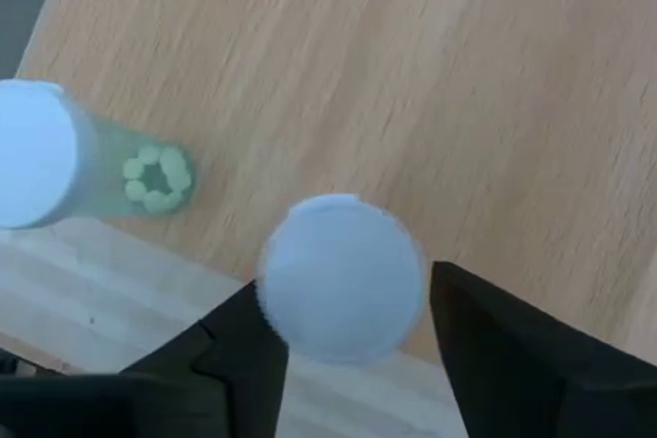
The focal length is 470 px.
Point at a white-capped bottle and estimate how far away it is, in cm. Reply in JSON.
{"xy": [339, 281], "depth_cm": 7.1}
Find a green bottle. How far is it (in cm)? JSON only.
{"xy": [46, 163], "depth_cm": 8.0}
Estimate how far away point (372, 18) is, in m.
0.13
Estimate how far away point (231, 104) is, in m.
0.14
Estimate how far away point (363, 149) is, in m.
0.13
